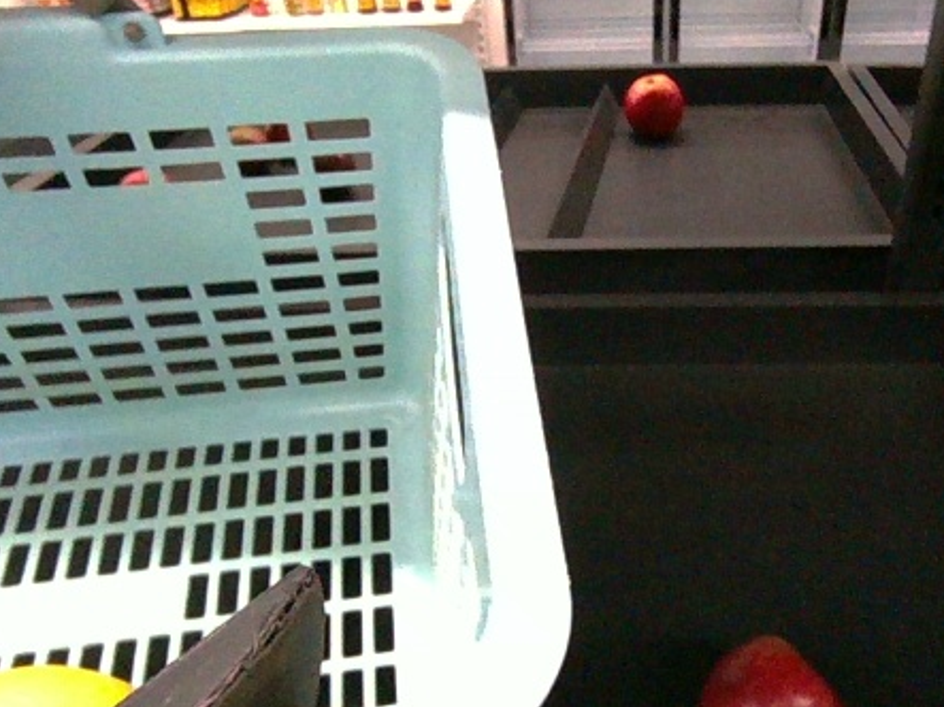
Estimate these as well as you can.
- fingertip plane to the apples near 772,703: 9.1 in
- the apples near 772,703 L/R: right
